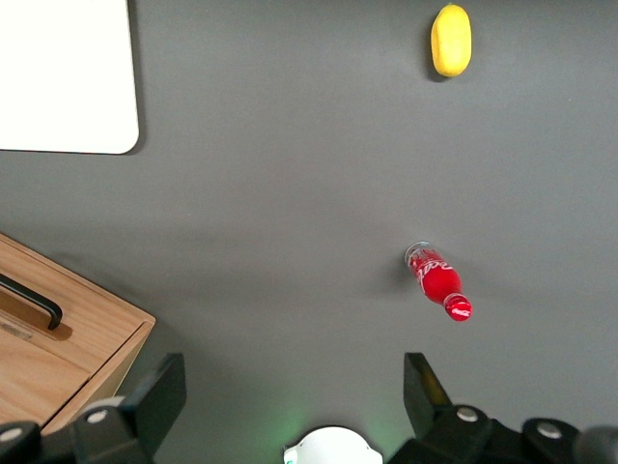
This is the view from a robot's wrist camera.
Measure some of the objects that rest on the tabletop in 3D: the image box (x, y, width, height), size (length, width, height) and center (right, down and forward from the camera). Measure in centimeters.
1. red soda bottle: [405, 242, 68, 80], [4.3, 3.7, 18.9], [17.0, 5.5, 50.8] cm

